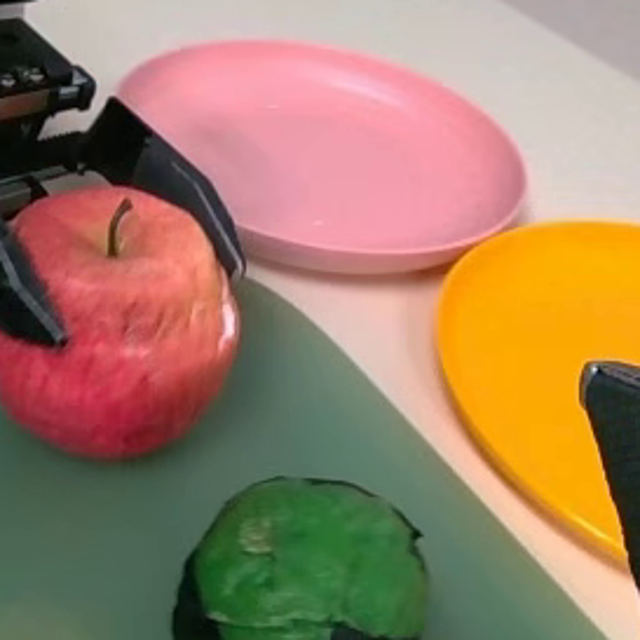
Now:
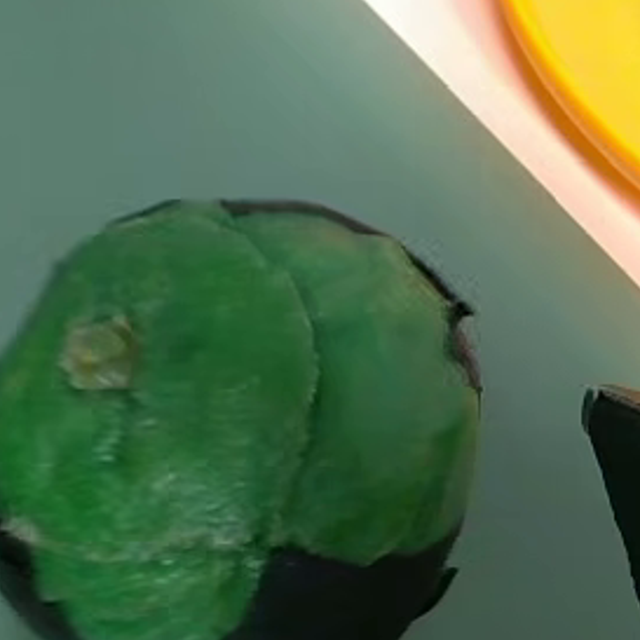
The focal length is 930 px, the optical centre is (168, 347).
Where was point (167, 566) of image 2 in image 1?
[289, 629]
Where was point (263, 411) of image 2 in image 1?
[332, 565]
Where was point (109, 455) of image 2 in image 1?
[263, 581]
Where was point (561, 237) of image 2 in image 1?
[483, 516]
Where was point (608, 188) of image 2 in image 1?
[511, 489]
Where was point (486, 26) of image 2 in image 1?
[436, 390]
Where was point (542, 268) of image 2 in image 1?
[472, 532]
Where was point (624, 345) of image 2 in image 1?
[521, 579]
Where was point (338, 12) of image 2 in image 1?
[347, 377]
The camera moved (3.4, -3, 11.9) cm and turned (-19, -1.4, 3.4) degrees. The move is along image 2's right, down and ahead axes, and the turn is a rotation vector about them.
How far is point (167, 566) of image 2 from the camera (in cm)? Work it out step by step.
In image 1: (289, 629)
Lens distortion: small
Without the rotation = (289, 629) rotated by (19, 1.4, -3.4) degrees = (314, 305)
Parallax in y = 305 - 566 = -261 px
Pixels from centre = 305 - 347 = -42 px
Depth = (focal length * move down - pixels from centre * move ahead) / parallax = (930 * (-3) - (-42) * 11.9) / (-261) = (-2790 - (-499.8)) / (-261) = -2290.2 / (-261) = 8.8 cm
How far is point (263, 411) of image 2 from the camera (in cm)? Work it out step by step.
In image 1: (332, 565)
Lens distortion: small
Without the rotation = (332, 565) rotated by (19, 1.4, -3.4) degrees = (356, 242)
Parallax in y = 242 - 411 = -169 px
Pixels from centre = 242 - 347 = -105 px
Depth = (focal length * move down - pixels from centre * move ahead) / parallax = (930 * (-3) - (-105) * 11.9) / (-169) = (-2790 - (-1249.5)) / (-169) = -1540.5 / (-169) = 9.1 cm
